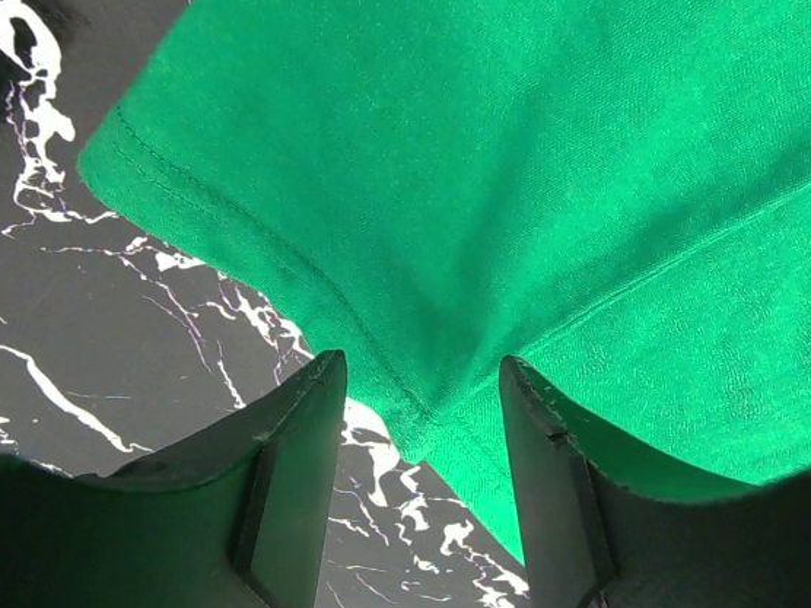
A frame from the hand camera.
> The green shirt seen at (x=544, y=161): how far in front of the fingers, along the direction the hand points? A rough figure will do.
The along-axis distance from the fingertips to the green shirt seen at (x=544, y=161) works out to 0.04 meters.
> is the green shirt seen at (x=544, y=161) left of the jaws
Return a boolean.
false
